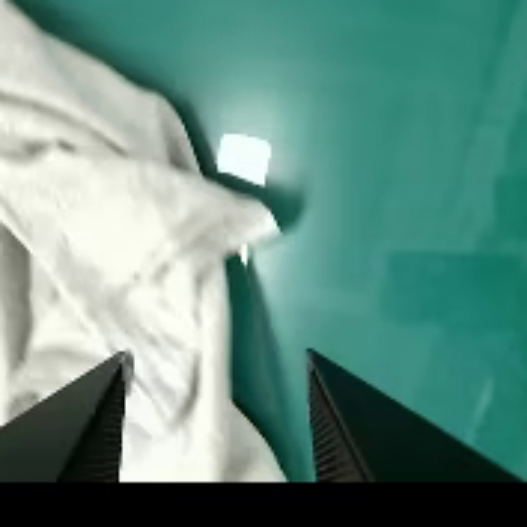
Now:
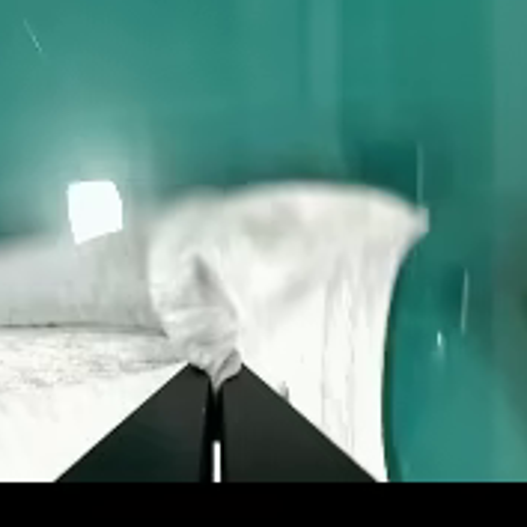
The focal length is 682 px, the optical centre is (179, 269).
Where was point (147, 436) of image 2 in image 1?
on the gripper
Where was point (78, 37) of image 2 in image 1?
out of view
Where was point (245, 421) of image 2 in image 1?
on the gripper
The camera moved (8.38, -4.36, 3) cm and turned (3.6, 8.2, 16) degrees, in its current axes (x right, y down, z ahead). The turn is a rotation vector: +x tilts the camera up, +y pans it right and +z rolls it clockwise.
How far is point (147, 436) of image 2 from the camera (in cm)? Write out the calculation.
Match in image 1: it moves with the camera, so can't triangulate
Depth ≈ 11.8 cm
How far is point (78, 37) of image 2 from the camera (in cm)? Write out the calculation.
Match in image 1: out of view, so can't triangulate
Depth ≈ 26.2 cm
